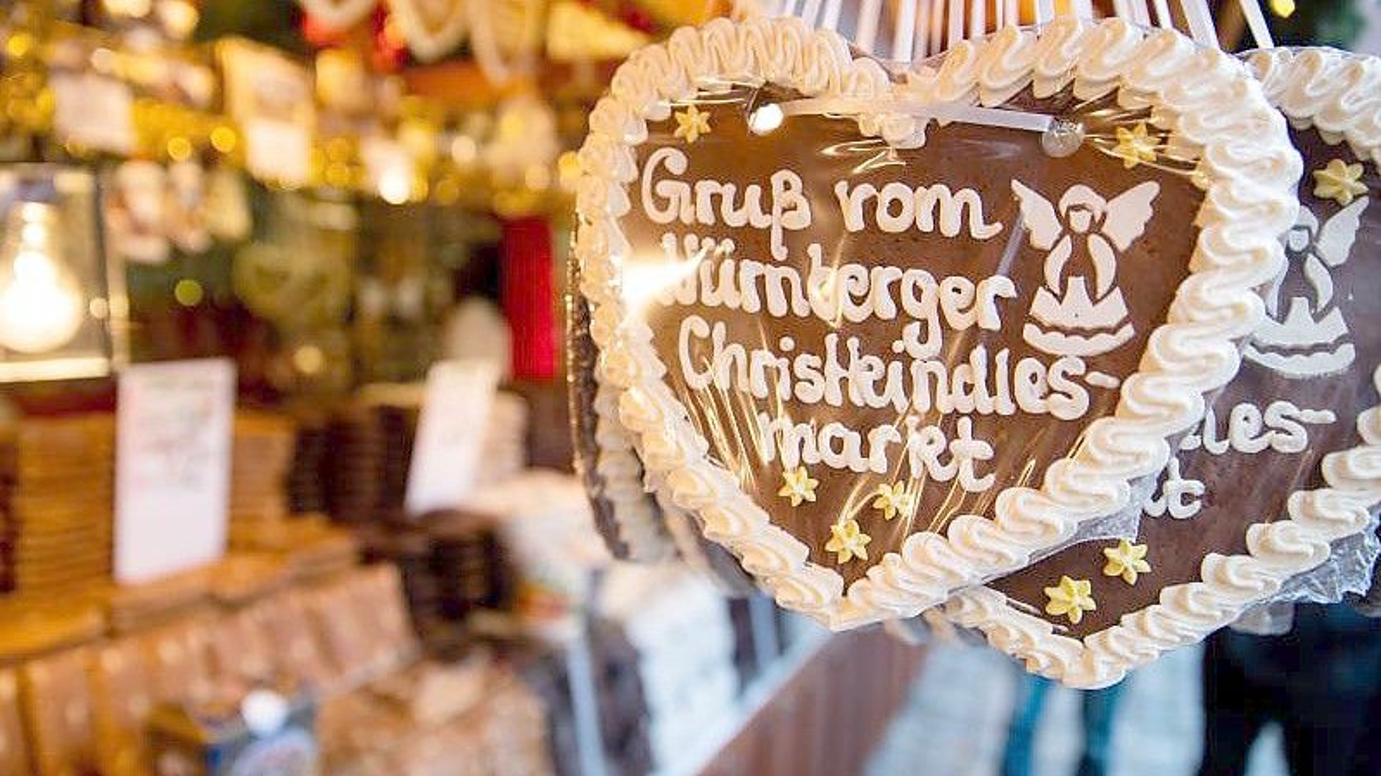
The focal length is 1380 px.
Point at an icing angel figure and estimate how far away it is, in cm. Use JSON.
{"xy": [1309, 299], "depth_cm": 39.6}
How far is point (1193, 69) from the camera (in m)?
0.380
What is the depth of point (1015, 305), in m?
0.405
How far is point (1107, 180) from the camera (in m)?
0.393
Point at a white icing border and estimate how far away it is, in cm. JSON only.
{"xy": [980, 76], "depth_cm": 40.0}
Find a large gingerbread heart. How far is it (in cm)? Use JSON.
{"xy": [918, 289], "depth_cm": 41.7}
